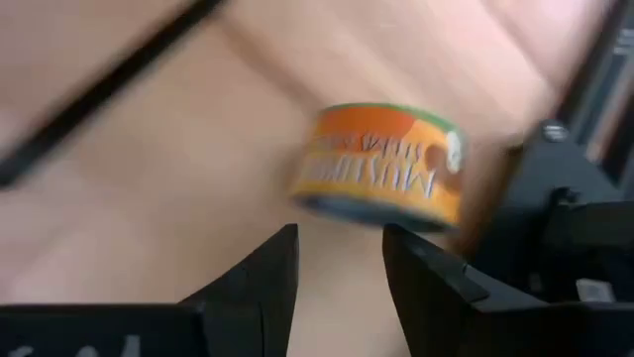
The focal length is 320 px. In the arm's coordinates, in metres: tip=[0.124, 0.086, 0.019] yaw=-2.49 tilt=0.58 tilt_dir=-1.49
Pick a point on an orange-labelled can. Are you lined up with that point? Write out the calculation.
Orange-labelled can: at (381, 163)
Going straight down, the gripper lands at: (308, 232)
Offset right in the image ≈ 0.004 m
Offset up in the image ≈ 0.022 m
Image right, in the arm's axes = (cos(yaw), sin(yaw)) = (cos(-2.49), sin(-2.49)) = (-0.795, -0.606)
Image up, in the arm's axes = (-sin(yaw), cos(yaw)) = (0.606, -0.795)
Move = offset right × image right + offset up × image up = 0.004 × (-0.795, -0.606) + 0.022 × (0.606, -0.795) = (0.010, -0.020) m
Target = tip + move = (0.124, 0.086) + (0.010, -0.020) = (0.134, 0.066) m
Distance to move = √(0.010² + (-0.020)²) = 0.022 m
Lined up (within 0.02 m)? 0.022 ≥ 0.02, so no
